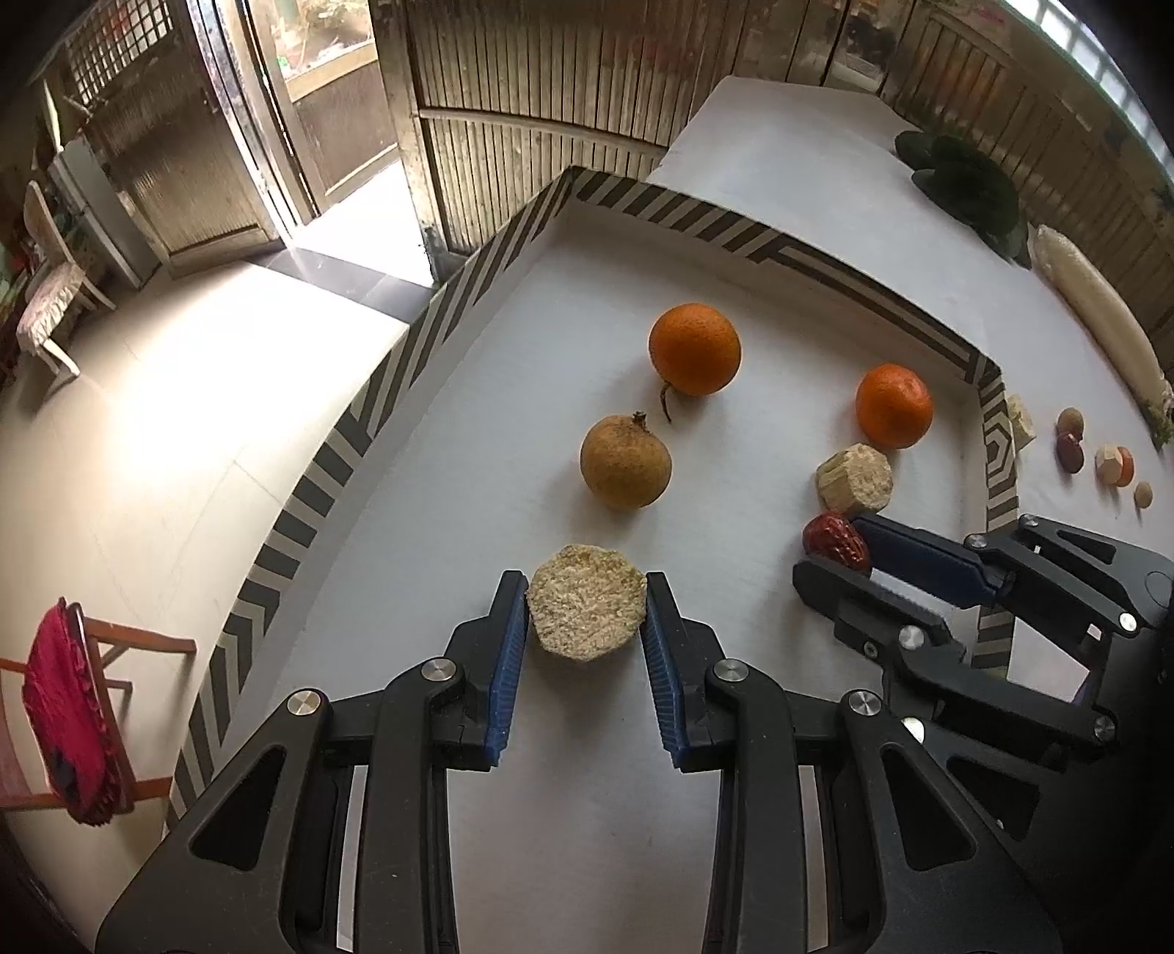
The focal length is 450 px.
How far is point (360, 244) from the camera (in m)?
1.282
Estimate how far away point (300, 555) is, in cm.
11.3
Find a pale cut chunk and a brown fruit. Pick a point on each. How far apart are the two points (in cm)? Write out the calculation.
Pale cut chunk: at (585, 597), depth ≈ 11.1 cm
Brown fruit: at (625, 465), depth ≈ 12.3 cm
Difference in the image plane ≈ 3.5 cm
Depth difference = 12.3 − 11.1 = 1.2 cm
Straight-line distance = √(difference in the image plane² + depth difference²) = √(3.5² + 1.2²) = 3.7 cm
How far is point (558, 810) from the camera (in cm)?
10.7
